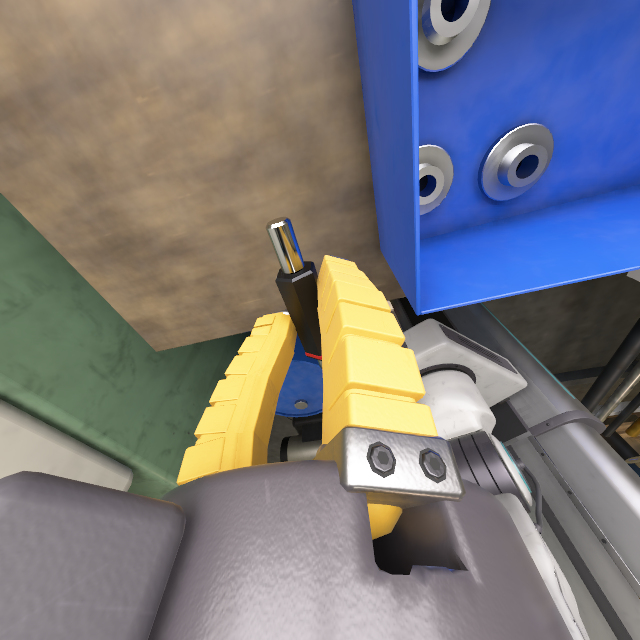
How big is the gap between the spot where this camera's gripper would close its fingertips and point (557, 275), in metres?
0.241

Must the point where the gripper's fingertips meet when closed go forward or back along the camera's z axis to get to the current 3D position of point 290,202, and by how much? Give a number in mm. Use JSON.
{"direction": "forward", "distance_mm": 187}

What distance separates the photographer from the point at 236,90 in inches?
10.21

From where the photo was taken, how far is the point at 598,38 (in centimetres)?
23.6

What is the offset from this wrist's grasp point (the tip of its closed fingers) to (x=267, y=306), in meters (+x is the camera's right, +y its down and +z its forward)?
(-0.096, -0.022, 0.293)

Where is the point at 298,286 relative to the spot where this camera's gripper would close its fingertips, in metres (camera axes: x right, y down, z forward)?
(-0.011, -0.014, -0.024)

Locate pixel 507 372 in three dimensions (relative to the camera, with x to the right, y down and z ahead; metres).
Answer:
(0.380, 0.106, 0.483)

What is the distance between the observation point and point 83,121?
27.4 centimetres

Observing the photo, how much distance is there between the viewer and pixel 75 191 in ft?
1.040

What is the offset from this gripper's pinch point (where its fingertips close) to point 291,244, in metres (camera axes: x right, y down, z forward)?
(-0.014, -0.032, -0.031)

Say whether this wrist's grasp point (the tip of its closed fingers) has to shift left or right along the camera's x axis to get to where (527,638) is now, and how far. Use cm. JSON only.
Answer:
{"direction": "right", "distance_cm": 2.4}

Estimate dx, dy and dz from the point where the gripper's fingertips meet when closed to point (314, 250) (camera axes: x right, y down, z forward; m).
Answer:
(-0.009, -0.105, 0.229)

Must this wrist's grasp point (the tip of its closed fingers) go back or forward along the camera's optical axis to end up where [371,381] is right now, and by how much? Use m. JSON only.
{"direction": "back", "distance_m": 0.095}

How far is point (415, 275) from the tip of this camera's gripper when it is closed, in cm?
11.5

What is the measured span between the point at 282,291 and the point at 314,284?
17 mm

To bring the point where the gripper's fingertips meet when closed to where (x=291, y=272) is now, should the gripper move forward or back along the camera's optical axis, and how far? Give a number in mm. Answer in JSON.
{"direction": "back", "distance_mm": 23}

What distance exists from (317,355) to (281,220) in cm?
8.0

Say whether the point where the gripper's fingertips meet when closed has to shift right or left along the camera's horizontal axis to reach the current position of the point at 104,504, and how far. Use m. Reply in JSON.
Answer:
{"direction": "left", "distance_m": 0.026}

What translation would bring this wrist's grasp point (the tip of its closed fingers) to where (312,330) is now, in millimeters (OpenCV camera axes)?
(-5, 9, -7)

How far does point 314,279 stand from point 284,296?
0.061 ft
